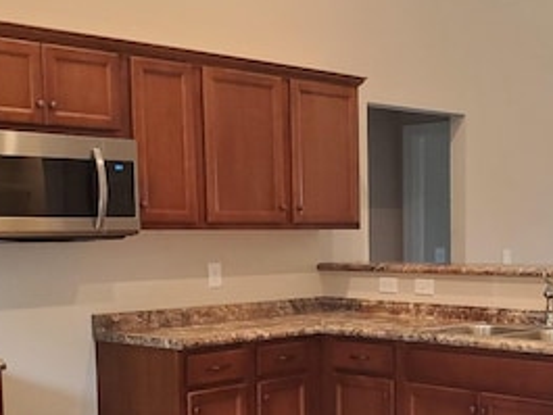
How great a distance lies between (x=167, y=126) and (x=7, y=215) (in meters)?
0.86

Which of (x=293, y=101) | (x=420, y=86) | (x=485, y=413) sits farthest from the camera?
(x=420, y=86)

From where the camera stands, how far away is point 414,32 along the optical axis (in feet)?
18.8

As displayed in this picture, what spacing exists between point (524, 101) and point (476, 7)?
2.45 feet

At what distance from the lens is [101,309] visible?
437 centimetres

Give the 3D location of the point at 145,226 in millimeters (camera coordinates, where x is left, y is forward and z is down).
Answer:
(544, 4164, 85)

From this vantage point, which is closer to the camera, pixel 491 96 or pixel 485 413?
pixel 485 413

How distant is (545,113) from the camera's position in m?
6.58

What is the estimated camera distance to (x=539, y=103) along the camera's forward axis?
6538 mm

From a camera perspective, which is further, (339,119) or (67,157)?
(339,119)

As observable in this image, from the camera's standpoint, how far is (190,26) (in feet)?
15.4

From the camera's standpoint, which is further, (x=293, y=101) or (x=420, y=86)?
(x=420, y=86)

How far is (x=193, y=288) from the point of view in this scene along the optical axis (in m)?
4.70

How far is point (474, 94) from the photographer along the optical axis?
240 inches

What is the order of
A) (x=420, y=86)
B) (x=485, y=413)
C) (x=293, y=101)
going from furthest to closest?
(x=420, y=86) > (x=293, y=101) > (x=485, y=413)

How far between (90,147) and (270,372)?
1225 millimetres

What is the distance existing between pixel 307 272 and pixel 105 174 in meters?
1.61

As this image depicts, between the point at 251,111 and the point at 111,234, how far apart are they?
950 millimetres

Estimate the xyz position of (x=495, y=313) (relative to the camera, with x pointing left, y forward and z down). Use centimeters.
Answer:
(-102, 437, 49)

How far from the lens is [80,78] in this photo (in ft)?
13.1

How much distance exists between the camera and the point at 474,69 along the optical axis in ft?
20.0

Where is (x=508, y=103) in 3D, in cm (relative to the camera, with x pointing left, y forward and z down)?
(-153, 632, -69)

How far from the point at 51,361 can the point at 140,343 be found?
0.41 meters
